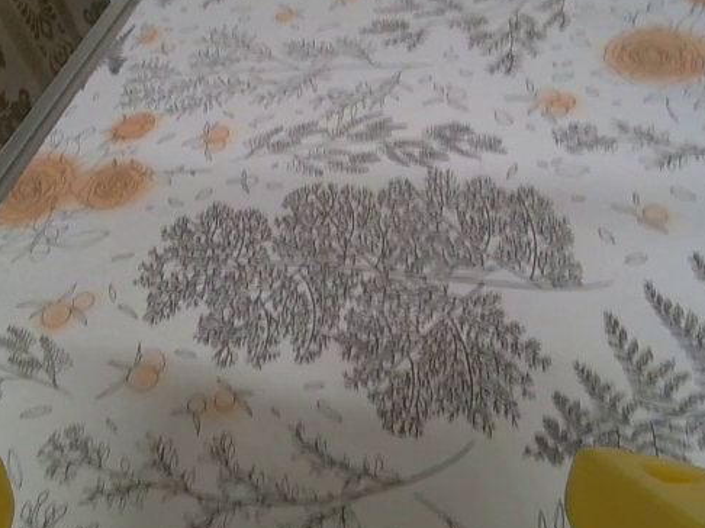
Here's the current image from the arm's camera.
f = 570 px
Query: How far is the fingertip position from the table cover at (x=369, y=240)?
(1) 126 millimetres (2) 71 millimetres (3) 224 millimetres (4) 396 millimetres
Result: (1) 126 millimetres
